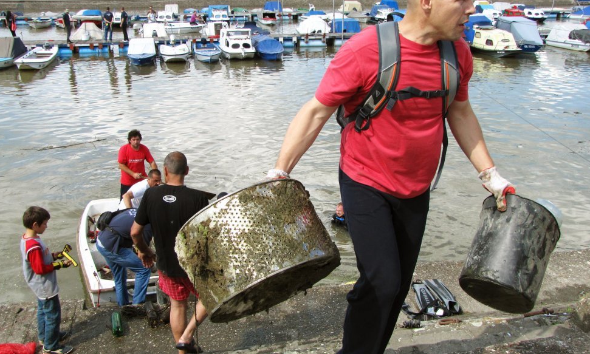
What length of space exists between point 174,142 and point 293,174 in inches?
160

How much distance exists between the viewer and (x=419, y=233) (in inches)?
100.0

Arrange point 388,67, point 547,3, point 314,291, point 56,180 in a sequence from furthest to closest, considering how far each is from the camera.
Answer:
point 547,3
point 56,180
point 314,291
point 388,67

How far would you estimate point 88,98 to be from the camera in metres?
19.5

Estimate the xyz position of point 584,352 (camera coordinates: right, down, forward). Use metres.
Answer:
(1.57, 0.95, 2.79)

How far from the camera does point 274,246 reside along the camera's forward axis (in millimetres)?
2353

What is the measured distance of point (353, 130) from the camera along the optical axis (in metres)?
2.40

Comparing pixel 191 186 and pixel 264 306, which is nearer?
pixel 264 306

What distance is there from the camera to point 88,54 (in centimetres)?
3036

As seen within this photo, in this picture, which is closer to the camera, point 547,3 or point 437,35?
point 437,35

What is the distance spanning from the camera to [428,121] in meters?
2.35

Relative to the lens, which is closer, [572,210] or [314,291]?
[314,291]

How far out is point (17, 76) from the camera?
2406cm

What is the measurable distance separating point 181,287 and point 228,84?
61.8ft

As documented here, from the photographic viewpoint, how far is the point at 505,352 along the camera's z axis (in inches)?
111

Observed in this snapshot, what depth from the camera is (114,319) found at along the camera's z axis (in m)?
4.82

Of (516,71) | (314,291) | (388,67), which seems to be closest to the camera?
(388,67)

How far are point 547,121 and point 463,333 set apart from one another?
46.1ft

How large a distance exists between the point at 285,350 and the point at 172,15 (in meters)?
43.9

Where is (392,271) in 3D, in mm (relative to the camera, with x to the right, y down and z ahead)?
(439, 425, 2314)

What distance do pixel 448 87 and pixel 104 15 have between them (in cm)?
3684

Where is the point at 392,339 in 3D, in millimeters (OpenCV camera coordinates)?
(616, 1028, 3269)

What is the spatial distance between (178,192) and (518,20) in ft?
109
